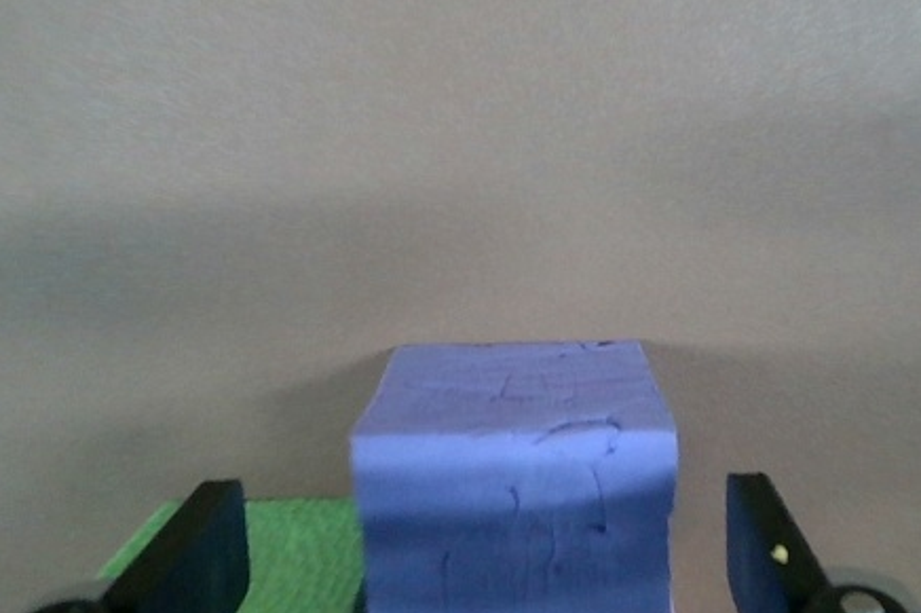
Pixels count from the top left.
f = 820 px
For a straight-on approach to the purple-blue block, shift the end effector 0.005 m right and 0.011 m up.
